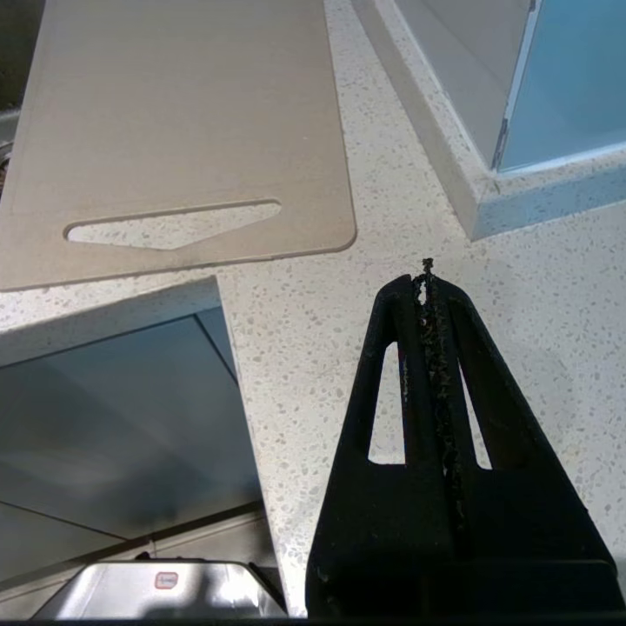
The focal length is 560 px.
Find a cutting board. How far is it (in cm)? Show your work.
Location: (174, 114)
Endpoints: (14, 147), (338, 108)
Span in pixels = sqrt((338 - 14)^2 + (147 - 108)^2) = 326 px
Real span: about 23.7 cm
Distance from the camera = focal length * real span / span in pixels = 560 * 23.7 / 326 = 40.7 cm
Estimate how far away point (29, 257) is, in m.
0.361
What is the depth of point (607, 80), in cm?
30.1
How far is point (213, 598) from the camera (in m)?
0.796
